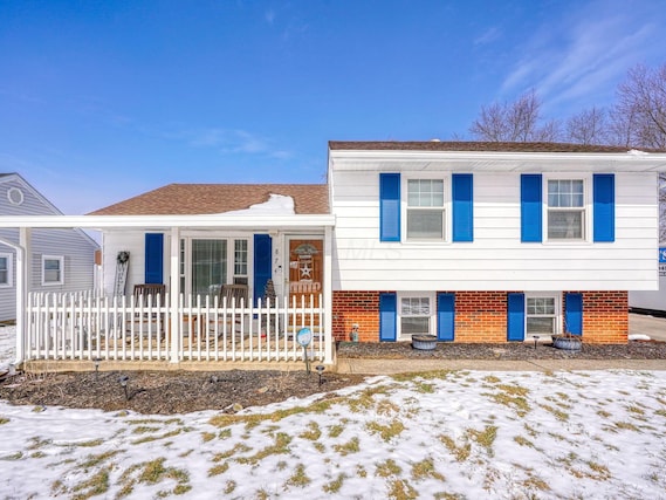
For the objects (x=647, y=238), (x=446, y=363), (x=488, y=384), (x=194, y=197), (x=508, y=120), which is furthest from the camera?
(x=508, y=120)

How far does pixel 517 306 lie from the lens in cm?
742

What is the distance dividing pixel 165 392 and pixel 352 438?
269 centimetres

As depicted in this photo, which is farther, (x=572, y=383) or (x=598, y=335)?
(x=598, y=335)

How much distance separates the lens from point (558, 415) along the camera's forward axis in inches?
157

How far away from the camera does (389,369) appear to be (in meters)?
5.62

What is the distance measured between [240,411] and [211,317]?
152 inches

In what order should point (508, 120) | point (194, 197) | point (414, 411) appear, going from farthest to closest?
point (508, 120), point (194, 197), point (414, 411)

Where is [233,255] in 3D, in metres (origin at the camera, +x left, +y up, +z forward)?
(2.42, -0.14, 8.40)

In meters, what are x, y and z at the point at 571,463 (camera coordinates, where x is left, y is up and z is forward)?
(-2.10, -1.87, 3.09)

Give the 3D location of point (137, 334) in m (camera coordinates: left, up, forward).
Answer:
(4.21, -1.82, 7.41)

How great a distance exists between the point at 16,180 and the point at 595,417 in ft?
54.5

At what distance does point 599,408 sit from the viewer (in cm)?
419

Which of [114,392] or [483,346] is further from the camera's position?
[483,346]

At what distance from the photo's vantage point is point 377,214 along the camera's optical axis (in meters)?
6.95

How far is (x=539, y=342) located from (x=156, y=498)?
7.45 m

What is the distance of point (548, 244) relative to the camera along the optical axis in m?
7.04

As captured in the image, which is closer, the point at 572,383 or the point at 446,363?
the point at 572,383

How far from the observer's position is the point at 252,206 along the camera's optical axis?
8.09 metres

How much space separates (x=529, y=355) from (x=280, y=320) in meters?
5.21

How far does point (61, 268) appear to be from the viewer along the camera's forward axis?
1331 cm

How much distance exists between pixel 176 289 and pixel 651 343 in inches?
377

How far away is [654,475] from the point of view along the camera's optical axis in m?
2.91
